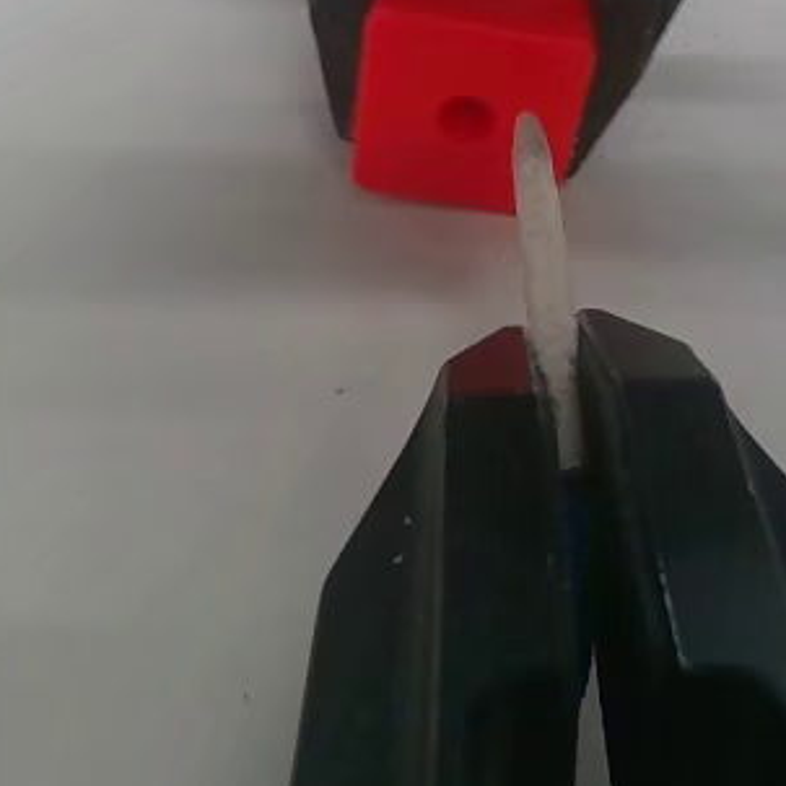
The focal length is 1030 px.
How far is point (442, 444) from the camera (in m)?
0.072
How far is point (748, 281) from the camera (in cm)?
12.7
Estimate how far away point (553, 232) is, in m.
0.101
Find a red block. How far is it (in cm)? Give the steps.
Location: (478, 40)
Endpoints: (363, 50), (588, 88)
Size in the image = √((588 − 363)² + (88 − 50)²) = 228 px
Real size ≈ 2.7 cm
Distance = focal length × real size ÷ size in the image = 1030 × 2.7 ÷ 228 = 12.2 cm
